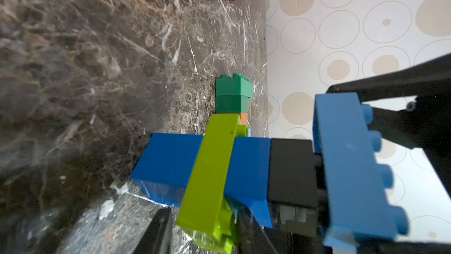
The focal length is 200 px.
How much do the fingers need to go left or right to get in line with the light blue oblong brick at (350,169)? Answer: Right: 6.0 centimetres.
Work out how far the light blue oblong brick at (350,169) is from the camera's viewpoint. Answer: Around 8.0 centimetres.
